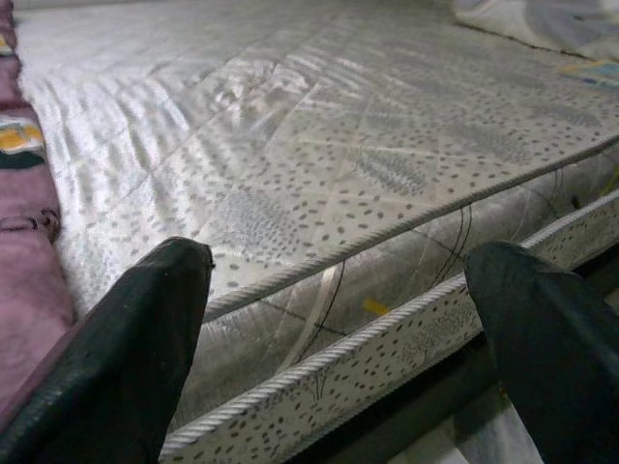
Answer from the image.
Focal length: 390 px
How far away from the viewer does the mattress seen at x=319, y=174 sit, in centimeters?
40.4 cm
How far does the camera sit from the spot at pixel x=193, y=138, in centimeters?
47.3 cm
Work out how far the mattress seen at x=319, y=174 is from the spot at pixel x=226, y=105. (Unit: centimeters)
23.2 cm
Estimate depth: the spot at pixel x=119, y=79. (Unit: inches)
25.6 in
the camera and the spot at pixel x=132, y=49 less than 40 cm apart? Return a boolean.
false
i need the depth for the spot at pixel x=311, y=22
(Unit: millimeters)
1007 mm
